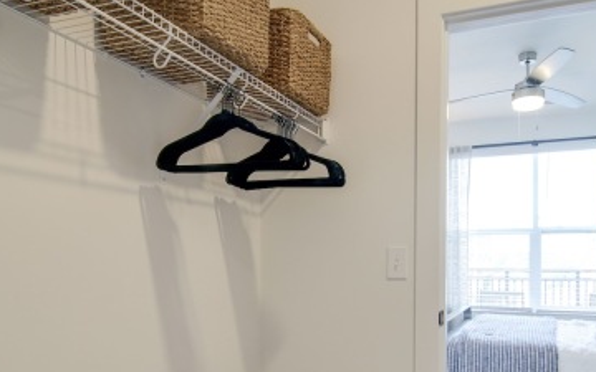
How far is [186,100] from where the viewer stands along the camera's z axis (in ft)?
5.56

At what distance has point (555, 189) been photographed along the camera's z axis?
4.54m

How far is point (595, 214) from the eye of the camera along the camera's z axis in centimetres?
427

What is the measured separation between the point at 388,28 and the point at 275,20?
1.41ft

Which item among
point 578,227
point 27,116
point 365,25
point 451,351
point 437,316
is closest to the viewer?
point 27,116

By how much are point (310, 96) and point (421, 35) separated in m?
0.46

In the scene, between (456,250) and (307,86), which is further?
(456,250)

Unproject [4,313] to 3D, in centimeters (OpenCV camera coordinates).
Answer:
(-61, 29, 111)

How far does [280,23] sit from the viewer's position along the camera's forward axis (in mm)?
1700

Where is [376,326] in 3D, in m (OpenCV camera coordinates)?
(0.31, 0.53, 1.68)

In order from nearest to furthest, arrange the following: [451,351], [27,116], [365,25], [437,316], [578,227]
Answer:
[27,116] → [437,316] → [365,25] → [451,351] → [578,227]

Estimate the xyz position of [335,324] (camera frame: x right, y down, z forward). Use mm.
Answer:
(157, 548, 1763)

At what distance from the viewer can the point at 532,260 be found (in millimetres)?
4577

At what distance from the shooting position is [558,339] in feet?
8.45

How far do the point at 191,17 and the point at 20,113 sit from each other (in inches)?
17.4

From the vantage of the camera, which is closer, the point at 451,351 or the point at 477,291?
the point at 451,351

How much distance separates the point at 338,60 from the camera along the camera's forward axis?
6.33 feet

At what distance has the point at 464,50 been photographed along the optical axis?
10.7 ft

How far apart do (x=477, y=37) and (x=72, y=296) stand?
2740 mm

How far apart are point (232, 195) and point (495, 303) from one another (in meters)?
3.95

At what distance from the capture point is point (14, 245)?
1.15 meters

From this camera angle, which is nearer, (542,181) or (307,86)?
(307,86)

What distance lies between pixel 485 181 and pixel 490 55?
1.98 m
